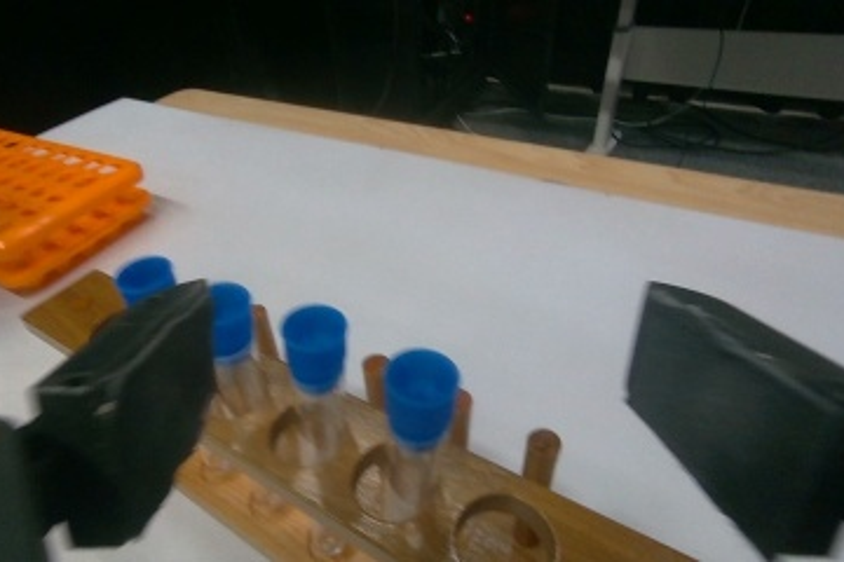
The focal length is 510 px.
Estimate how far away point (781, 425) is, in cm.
6.1
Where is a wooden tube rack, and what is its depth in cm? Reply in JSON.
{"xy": [495, 518], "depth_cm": 12.7}
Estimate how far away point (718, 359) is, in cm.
7.0
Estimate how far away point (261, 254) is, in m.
0.364
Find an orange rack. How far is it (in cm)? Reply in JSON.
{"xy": [69, 197], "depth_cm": 35.8}
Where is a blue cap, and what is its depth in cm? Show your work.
Position in the image: (420, 375)
Edges: (422, 350), (422, 448)
Apparent size = 448 − 350 = 98 px
Actual size ≈ 2.2 cm
Depth = focal length × actual size / apparent size = 510 × 2.2 / 98 = 11.4 cm
